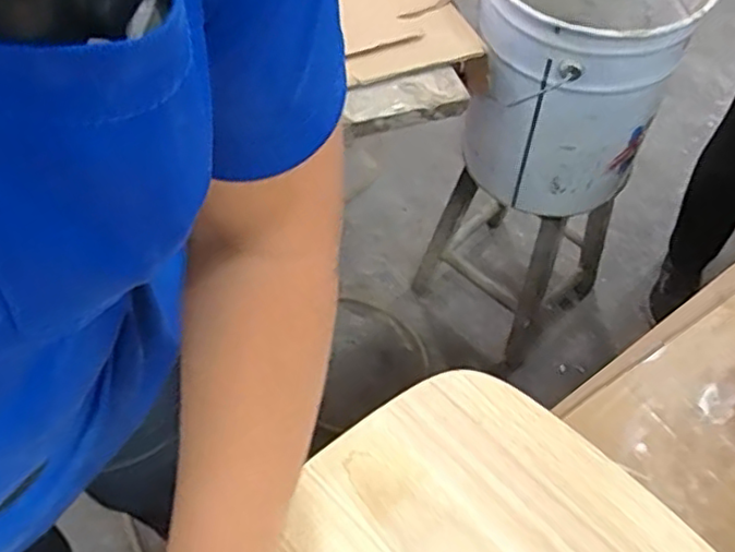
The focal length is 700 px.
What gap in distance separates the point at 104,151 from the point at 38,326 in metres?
0.07

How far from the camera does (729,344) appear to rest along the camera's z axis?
1.940 ft

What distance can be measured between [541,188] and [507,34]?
248 mm

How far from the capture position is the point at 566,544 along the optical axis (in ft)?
1.53

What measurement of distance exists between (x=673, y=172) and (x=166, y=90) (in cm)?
180.7

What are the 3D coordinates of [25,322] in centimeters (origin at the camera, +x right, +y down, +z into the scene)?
(-9.9, 1.3, 20.5)

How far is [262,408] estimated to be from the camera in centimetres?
34.6

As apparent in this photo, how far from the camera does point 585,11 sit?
3.514ft

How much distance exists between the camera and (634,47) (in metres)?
0.81

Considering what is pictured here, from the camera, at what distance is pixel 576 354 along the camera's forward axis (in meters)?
1.46

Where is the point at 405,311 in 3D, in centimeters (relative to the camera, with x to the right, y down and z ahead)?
(8.1, 7.4, 149.1)

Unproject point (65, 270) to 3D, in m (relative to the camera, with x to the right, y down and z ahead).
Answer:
(-0.084, -0.002, 0.196)

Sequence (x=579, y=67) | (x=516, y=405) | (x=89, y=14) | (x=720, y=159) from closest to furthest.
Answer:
(x=89, y=14) < (x=516, y=405) < (x=579, y=67) < (x=720, y=159)

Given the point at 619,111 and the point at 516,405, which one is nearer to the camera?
the point at 516,405

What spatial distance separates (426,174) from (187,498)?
1.40 meters

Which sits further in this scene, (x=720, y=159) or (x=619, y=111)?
(x=720, y=159)

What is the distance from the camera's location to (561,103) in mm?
896

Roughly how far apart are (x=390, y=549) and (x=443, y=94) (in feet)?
1.74

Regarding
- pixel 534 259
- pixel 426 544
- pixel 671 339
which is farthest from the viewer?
pixel 534 259

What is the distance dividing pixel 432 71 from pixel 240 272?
58.1 centimetres

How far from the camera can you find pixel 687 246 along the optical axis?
4.860ft

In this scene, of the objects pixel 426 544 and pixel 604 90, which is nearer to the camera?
pixel 426 544

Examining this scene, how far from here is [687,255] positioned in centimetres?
148.8
